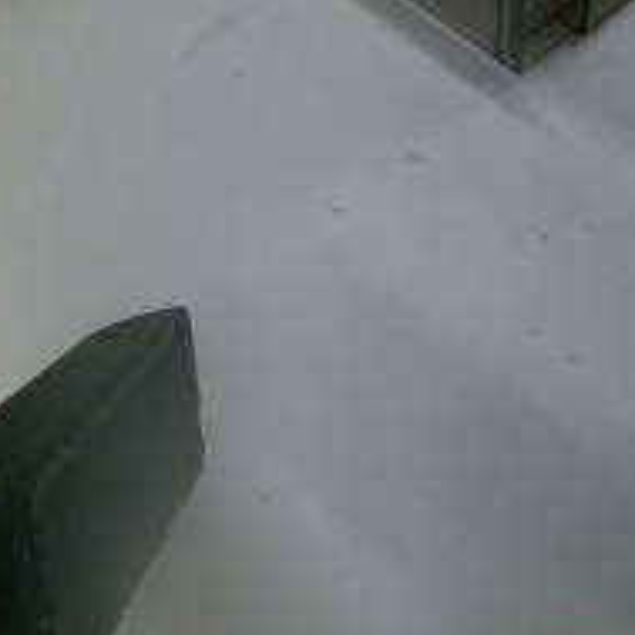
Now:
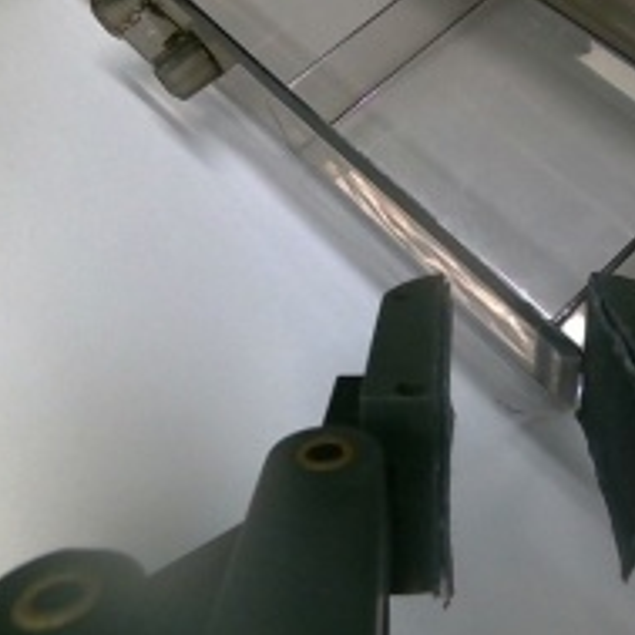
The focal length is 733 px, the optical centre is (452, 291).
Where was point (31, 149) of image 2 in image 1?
out of view
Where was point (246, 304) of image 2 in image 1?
[134, 140]
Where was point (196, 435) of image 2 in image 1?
[88, 230]
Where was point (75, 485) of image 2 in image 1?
out of view
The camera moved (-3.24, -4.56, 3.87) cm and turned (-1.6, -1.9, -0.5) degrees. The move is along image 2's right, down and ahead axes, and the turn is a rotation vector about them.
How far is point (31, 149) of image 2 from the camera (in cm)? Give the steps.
Match in image 1: out of view, so can't triangulate
Depth ≈ 16.3 cm
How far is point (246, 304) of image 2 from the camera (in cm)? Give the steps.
Match in image 1: (134, 140)
Lens distortion: small
Corrected for the turn = (134, 140) rotated by (1.6, 1.9, 0.5) degrees = (162, 118)
Disparity in y = 118 - 304 = -186 px
Pixels from centre = 118 - 291 = -173 px
Depth = (focal length · move down - pixels from centre · move ahead) / disparity = (733 · (-4.56) - (-173) · 3.87) / (-186) = (-3342.48 - (-669.51)) / (-186) = -2672.97 / (-186) = 14.4 cm
